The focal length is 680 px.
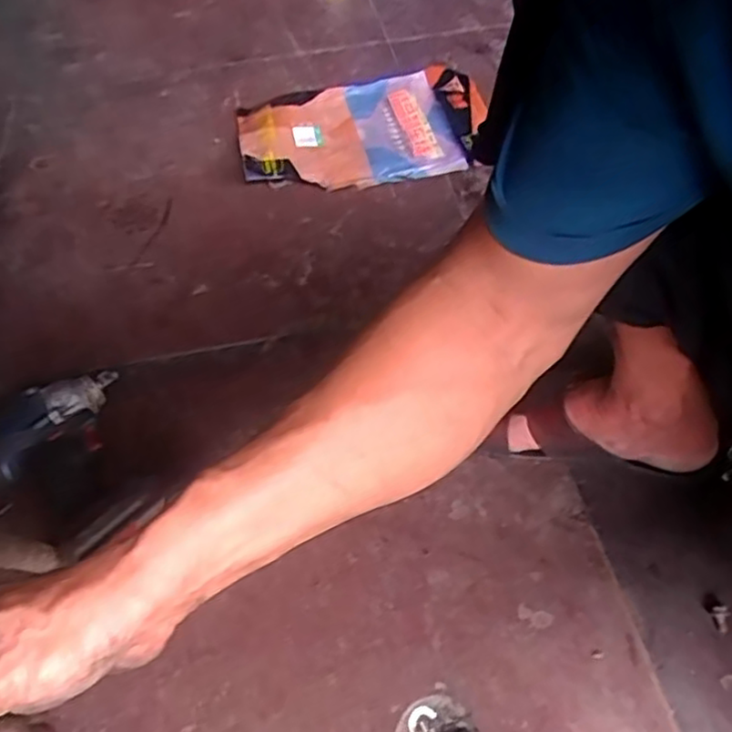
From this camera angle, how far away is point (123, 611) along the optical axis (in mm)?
286

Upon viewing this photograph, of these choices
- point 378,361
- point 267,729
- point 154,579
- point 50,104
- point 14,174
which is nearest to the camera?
point 154,579

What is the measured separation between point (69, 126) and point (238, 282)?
1.418 feet

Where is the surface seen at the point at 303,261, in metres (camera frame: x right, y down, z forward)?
(-0.071, -0.119, 0.779)

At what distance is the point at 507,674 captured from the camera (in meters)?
0.50

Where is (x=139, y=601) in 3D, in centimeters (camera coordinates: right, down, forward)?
(-9.7, 10.0, 29.1)

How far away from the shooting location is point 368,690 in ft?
1.65

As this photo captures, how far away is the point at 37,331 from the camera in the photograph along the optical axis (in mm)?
742

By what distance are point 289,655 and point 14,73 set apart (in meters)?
0.96

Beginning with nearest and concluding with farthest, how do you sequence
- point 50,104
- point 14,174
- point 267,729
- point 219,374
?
point 267,729 → point 219,374 → point 14,174 → point 50,104

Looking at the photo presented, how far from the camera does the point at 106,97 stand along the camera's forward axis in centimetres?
102.9

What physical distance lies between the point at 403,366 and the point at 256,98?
2.509ft

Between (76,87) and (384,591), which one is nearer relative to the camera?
(384,591)

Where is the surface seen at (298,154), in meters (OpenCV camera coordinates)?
(-0.087, -0.271, 0.871)

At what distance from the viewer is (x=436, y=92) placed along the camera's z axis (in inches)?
37.49

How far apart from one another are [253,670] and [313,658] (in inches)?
1.79

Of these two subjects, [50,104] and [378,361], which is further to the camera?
[50,104]

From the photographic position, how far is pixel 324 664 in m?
0.52

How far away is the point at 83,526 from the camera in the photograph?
0.53m

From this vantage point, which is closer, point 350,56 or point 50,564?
point 50,564

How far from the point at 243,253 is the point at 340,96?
1.046 feet

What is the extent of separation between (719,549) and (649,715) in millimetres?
151

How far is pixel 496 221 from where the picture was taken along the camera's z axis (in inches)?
11.64
